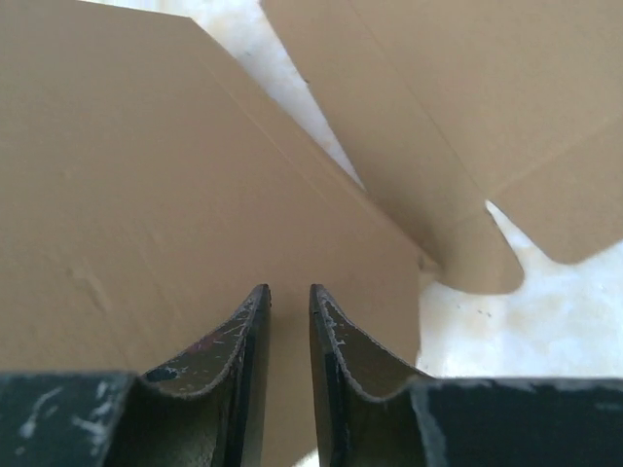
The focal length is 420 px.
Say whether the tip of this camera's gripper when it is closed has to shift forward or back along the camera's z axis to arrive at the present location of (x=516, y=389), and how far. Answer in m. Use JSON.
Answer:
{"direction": "back", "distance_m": 0.115}

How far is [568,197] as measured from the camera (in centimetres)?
23.8

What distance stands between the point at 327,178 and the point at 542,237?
12.8 cm

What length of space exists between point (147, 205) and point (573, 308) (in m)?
0.23

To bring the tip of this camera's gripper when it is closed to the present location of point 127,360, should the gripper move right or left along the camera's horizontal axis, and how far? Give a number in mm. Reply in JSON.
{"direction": "left", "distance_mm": 51}

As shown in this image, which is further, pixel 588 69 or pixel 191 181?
pixel 588 69

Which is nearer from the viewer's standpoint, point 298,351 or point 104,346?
point 104,346

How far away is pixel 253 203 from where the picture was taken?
0.20 meters

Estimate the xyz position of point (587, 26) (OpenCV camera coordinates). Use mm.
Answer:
(156, -117, 240)

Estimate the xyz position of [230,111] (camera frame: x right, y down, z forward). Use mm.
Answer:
(-48, -72, 247)

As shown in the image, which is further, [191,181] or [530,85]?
[530,85]

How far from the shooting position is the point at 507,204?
0.25m

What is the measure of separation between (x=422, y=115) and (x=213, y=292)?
0.639 ft

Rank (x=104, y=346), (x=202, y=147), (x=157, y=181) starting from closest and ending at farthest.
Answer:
1. (x=104, y=346)
2. (x=157, y=181)
3. (x=202, y=147)

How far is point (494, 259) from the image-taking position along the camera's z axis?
254 millimetres

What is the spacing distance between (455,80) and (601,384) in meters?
0.27

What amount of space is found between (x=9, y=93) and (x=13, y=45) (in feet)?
0.12

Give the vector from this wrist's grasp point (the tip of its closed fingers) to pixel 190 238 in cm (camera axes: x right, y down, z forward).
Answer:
(-4.2, -1.9, 2.4)

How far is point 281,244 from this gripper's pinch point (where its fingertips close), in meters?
0.05

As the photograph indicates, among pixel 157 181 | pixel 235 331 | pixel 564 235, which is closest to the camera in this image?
pixel 235 331

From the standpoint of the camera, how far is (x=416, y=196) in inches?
11.03

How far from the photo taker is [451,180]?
271mm

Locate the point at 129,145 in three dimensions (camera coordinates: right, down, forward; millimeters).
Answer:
(-83, -40, 191)

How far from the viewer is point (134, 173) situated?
0.595 feet

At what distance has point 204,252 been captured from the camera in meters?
0.17

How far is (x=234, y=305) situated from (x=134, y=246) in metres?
0.04

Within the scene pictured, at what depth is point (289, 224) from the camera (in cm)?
20.6
